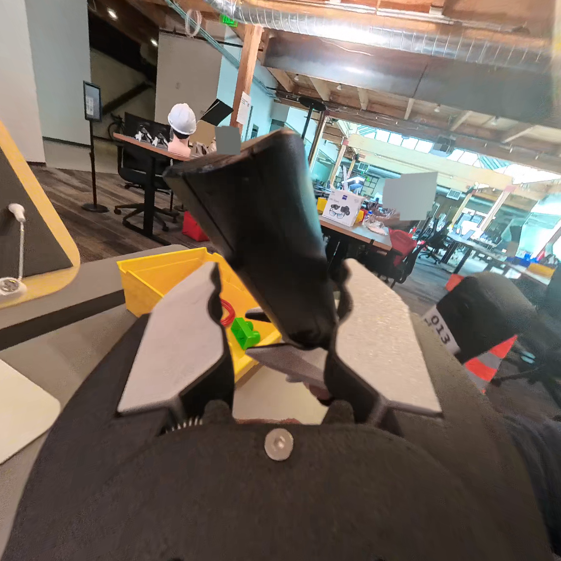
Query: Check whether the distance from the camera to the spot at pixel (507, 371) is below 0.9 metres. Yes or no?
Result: No.
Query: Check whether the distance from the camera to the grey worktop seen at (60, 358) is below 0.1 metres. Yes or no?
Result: No.
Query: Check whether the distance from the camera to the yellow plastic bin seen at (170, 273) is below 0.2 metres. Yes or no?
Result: No.
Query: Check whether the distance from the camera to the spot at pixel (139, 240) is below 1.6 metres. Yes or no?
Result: No.
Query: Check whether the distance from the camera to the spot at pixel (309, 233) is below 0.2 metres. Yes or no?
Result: Yes.
